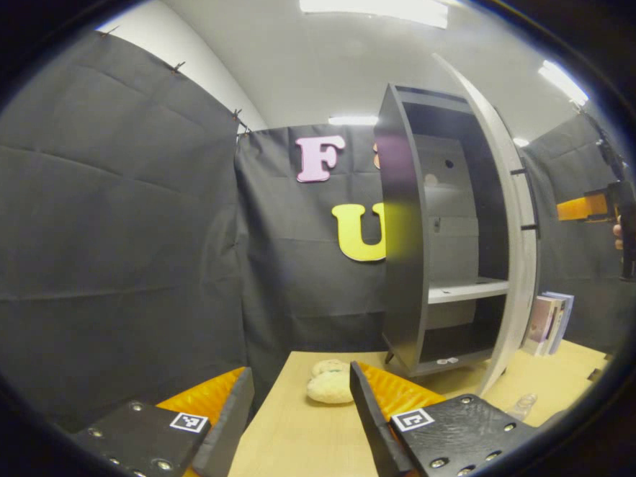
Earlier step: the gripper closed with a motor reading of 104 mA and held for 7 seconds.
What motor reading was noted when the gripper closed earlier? 104 mA
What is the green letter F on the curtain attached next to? The F is pink, not green; it's near a yellow U.
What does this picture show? A wide-angle view from a gripper shows a wooden table with a dark open-fronted cabinet and a pale lumpy object on it, in front of black curtains with colorful letters.
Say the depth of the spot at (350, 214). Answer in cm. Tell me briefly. 114.4 centimetres from the camera.
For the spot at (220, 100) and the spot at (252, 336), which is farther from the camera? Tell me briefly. the spot at (220, 100)
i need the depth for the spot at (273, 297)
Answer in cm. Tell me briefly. Maybe 104.1 centimetres.
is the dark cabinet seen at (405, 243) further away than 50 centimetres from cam Yes.
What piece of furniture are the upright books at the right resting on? The wooden table.
